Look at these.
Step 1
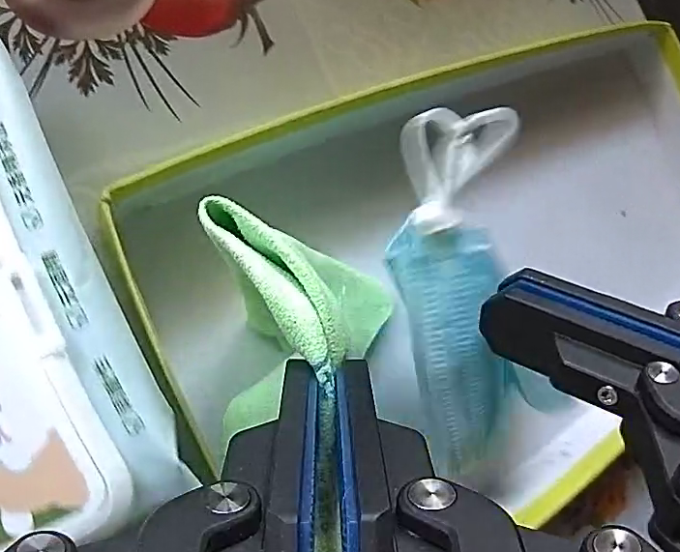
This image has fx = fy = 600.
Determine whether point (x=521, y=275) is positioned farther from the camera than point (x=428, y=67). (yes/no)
No.

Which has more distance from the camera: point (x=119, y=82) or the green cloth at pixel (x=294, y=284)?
Point (x=119, y=82).

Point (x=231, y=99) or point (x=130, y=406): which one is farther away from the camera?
Point (x=231, y=99).

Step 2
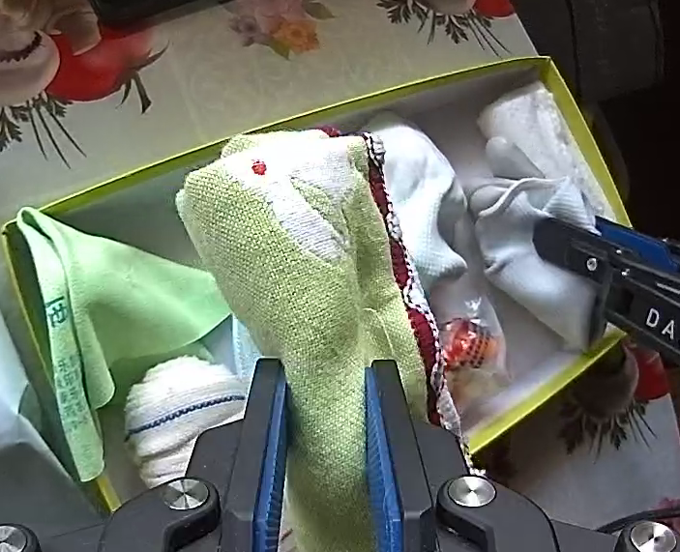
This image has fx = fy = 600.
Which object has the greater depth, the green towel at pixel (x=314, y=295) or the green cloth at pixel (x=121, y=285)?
The green cloth.

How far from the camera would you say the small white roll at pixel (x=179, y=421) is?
0.188 metres.

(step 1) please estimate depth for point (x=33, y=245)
0.110 metres.

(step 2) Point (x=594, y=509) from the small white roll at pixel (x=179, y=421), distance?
0.246 metres.

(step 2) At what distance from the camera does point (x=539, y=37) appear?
0.578 metres.

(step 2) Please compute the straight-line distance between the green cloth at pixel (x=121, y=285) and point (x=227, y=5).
0.158 metres.

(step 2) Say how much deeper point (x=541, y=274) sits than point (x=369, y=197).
0.127 metres.

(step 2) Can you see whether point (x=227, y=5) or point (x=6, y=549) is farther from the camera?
Point (x=227, y=5).

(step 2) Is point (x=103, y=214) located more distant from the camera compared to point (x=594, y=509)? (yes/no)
No.

